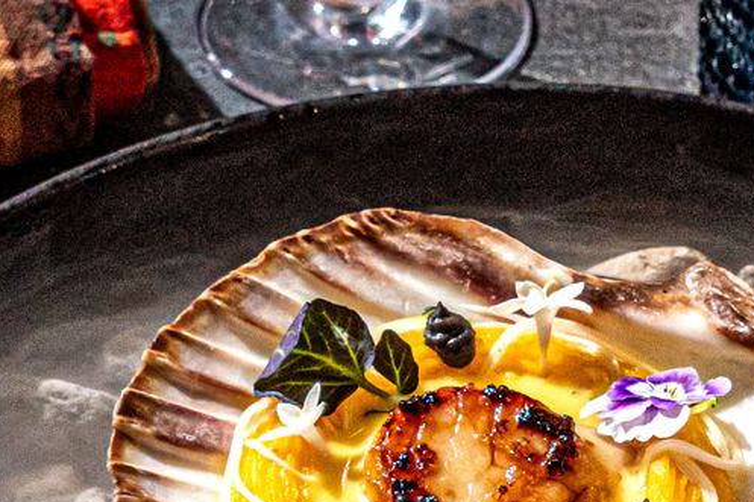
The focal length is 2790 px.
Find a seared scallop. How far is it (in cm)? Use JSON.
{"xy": [484, 466], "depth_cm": 47.0}
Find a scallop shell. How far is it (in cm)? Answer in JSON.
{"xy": [477, 275], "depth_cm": 50.7}
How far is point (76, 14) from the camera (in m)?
0.645
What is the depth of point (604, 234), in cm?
54.5
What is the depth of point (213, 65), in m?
0.694
